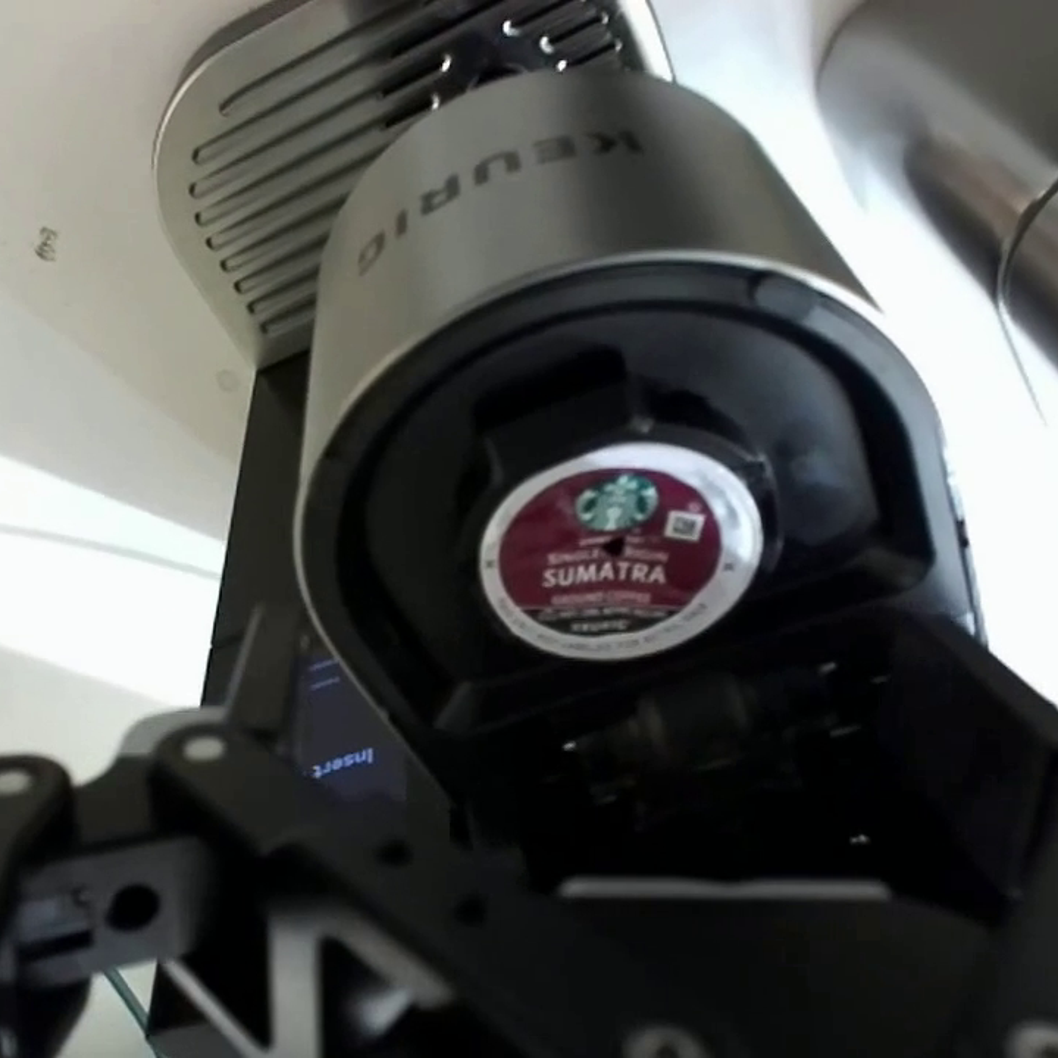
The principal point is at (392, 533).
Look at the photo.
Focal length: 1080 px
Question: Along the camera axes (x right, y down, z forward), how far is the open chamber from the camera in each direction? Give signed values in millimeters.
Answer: (75, -16, 194)

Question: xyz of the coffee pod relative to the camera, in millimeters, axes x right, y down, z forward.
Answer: (42, 6, 200)

